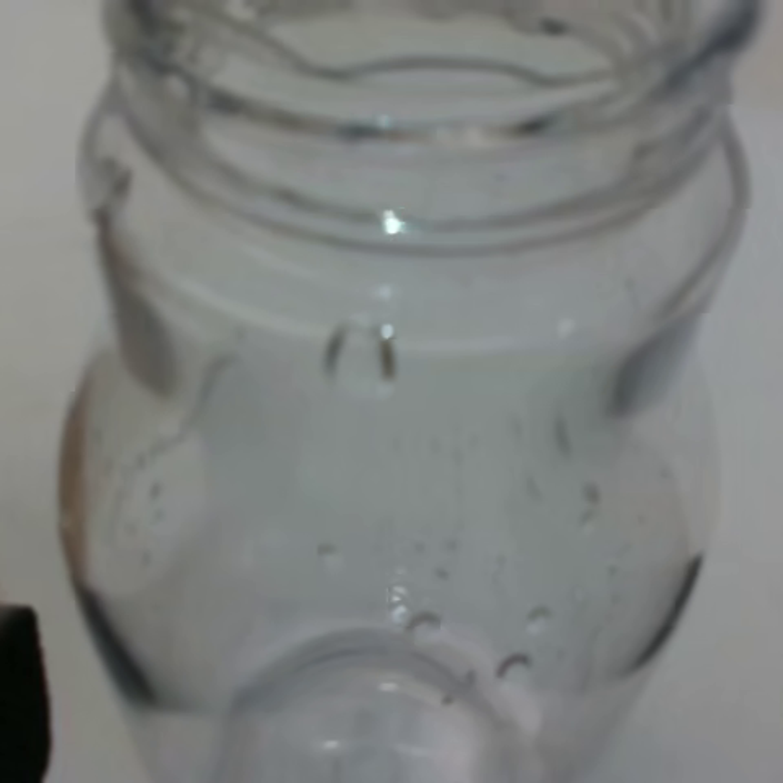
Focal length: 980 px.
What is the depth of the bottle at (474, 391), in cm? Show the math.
Real size ≈ 15.7 cm
Edges: (77, 391), (705, 391)
Size in pixels = 705 - 77 = 628 px
Depth = focal length * real size / size in pixels = 980 * 15.7 / 628 = 24.5 cm
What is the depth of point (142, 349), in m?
0.253
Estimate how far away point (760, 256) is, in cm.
28.7
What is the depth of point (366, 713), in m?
0.188
